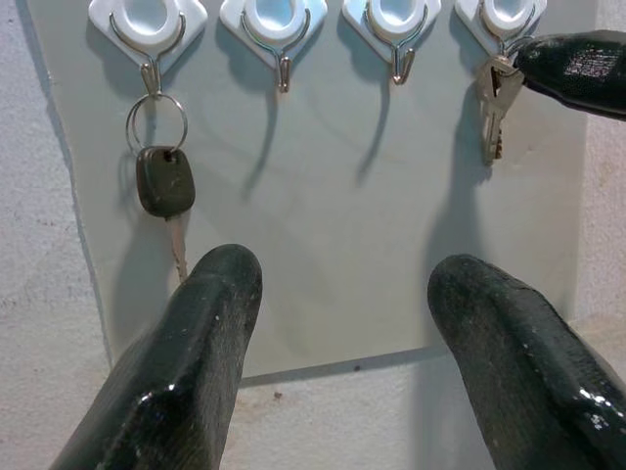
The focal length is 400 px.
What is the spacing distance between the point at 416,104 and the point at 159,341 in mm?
192

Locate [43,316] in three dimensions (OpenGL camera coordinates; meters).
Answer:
(-0.140, -0.043, -0.203)

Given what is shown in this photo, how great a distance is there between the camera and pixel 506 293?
7.5 centimetres

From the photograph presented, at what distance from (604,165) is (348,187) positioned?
16.7cm

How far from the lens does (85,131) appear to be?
0.616 feet

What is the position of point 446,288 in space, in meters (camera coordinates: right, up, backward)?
(0.031, -0.013, -0.095)

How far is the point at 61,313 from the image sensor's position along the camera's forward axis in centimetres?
20.4

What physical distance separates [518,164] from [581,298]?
4.25 inches

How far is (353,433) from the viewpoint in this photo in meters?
0.257

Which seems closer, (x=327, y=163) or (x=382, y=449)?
(x=327, y=163)

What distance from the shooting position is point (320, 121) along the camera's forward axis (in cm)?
20.9

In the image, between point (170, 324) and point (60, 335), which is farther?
point (60, 335)

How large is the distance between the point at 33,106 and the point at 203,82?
0.255 ft

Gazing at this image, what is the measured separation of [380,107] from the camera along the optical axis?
0.697 ft

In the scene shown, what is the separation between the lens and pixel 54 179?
0.625 feet

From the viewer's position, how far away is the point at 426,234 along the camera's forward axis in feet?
0.766

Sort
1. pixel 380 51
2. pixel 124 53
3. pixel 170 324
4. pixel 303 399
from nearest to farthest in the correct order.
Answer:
pixel 170 324 → pixel 124 53 → pixel 380 51 → pixel 303 399

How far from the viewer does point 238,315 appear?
0.268 ft

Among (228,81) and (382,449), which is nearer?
(228,81)

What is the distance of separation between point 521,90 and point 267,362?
0.214 meters

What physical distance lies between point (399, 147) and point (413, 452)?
20.4 cm

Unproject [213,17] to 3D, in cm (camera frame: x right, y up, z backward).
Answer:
(-4.8, 10.1, -18.6)

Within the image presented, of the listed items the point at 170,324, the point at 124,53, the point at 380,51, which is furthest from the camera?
the point at 380,51
